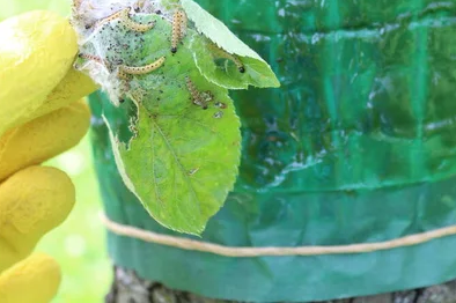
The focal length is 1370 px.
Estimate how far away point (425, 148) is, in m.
0.529
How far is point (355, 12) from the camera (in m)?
0.508
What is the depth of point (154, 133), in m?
0.474
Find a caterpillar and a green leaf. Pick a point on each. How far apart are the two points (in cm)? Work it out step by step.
Caterpillar: pixel (126, 21), depth ~ 46.2 cm
Green leaf: pixel (169, 97), depth ~ 46.8 cm
Offset in the image plane ~ 2.9 cm
Depth offset = 46.8 - 46.2 = 0.6 cm
Straight-line distance = sqrt(offset in the image plane**2 + depth offset**2) = sqrt(2.9**2 + 0.6**2) = 3.0 cm
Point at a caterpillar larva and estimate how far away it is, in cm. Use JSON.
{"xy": [142, 67], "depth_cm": 46.2}
